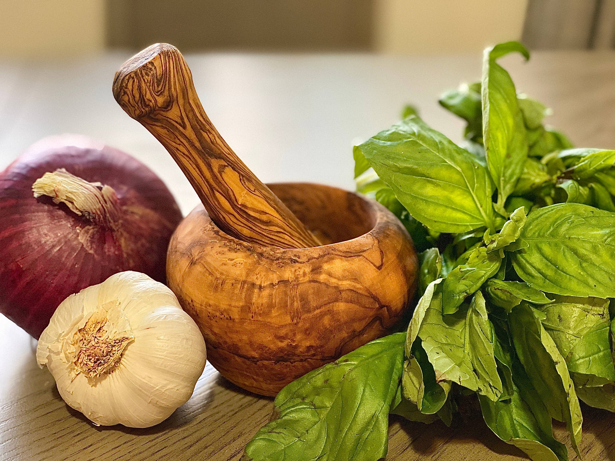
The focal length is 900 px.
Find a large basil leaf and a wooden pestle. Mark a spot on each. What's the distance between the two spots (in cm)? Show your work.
Large basil leaf: pixel (503, 121), depth ~ 37.2 cm
Wooden pestle: pixel (204, 150), depth ~ 34.7 cm
Difference across the image ~ 12.2 cm
Depth difference = 37.2 - 34.7 = 2.5 cm
Distance = sqrt(difference across the image**2 + depth difference**2) = sqrt(12.2**2 + 2.5**2) = 12.5 cm
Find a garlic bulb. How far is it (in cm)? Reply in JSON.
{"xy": [124, 351], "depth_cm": 32.8}
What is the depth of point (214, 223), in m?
0.359
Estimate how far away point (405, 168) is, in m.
0.352
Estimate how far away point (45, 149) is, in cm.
38.9
